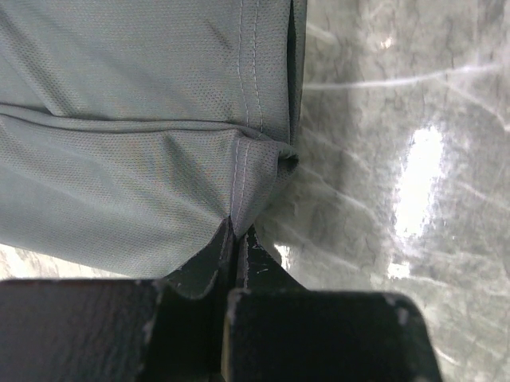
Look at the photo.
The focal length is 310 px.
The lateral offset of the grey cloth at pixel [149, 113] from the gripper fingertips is 4.7 cm to the left.
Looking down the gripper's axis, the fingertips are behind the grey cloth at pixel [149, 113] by 4.8 cm.
